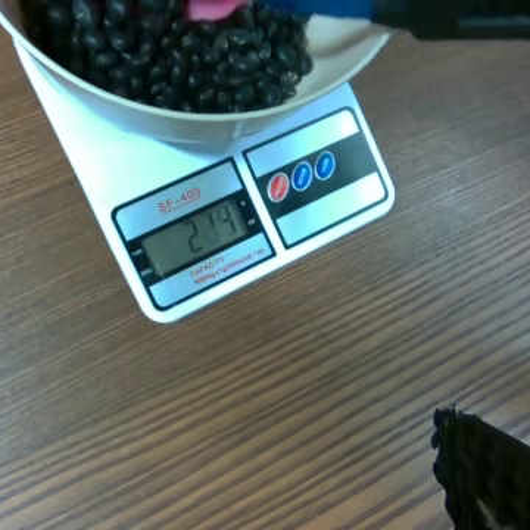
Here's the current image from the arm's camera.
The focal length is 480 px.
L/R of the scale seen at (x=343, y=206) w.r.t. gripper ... Right.
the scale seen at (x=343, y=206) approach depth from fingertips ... 0.174 metres.
